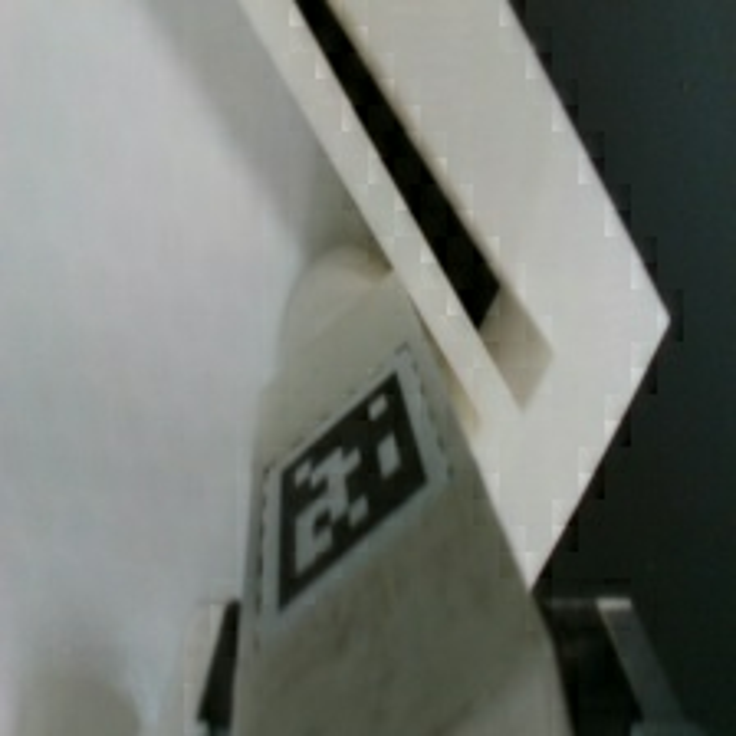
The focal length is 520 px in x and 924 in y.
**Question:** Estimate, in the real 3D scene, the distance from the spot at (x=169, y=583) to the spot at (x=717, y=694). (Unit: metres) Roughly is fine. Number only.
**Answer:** 0.18

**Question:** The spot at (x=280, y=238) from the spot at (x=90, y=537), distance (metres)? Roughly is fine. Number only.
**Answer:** 0.07

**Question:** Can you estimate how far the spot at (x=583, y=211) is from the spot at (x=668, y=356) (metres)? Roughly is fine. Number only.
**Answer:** 0.06

